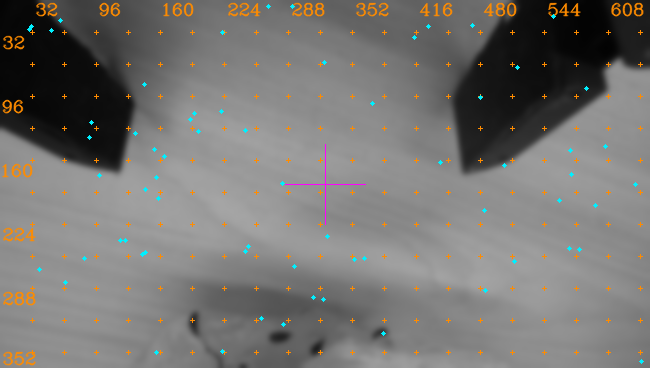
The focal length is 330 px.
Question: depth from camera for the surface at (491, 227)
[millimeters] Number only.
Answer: 117

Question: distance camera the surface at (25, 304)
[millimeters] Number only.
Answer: 134

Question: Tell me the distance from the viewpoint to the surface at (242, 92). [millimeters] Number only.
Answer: 96

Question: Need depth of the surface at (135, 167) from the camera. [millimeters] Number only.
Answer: 106

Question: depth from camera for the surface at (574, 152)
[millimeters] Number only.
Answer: 105

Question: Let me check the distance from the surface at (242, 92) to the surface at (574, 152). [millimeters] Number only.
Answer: 104

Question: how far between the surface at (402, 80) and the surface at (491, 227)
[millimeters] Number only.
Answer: 62

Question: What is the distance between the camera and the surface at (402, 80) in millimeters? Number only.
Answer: 94

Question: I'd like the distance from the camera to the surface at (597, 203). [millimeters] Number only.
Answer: 113

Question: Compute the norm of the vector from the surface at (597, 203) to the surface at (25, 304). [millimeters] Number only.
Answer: 219

